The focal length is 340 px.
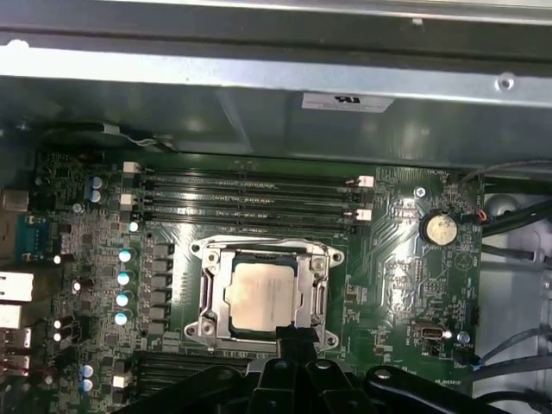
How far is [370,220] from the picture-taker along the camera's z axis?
0.701 feet

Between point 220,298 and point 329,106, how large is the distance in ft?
0.49

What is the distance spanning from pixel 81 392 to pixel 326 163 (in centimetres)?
23.0

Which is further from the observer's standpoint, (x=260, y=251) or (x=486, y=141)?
(x=260, y=251)

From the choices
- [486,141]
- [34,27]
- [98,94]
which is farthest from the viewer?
[486,141]

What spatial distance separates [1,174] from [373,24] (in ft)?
0.64

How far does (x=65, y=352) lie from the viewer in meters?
0.23

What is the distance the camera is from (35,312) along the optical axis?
21.8 cm

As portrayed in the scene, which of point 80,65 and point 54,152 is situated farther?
point 54,152

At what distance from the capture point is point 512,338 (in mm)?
177

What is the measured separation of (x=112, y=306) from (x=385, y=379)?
0.19 m

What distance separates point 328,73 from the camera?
0.267 ft

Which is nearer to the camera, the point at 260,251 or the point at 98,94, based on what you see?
the point at 98,94

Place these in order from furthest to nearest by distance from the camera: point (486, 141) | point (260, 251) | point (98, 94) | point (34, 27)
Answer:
point (260, 251)
point (486, 141)
point (98, 94)
point (34, 27)

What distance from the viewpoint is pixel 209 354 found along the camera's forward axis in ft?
0.76

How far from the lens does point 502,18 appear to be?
0.262 ft

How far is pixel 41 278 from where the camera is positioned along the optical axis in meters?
0.21

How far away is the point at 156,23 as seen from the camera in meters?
0.08

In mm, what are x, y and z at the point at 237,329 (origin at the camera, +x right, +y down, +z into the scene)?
(-25, 78, 227)

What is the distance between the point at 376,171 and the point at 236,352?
155 mm

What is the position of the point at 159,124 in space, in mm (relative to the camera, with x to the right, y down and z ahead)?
(-61, -45, 178)

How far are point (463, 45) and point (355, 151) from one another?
0.12m

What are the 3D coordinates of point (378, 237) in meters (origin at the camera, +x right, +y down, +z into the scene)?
(0.069, 0.018, 0.231)
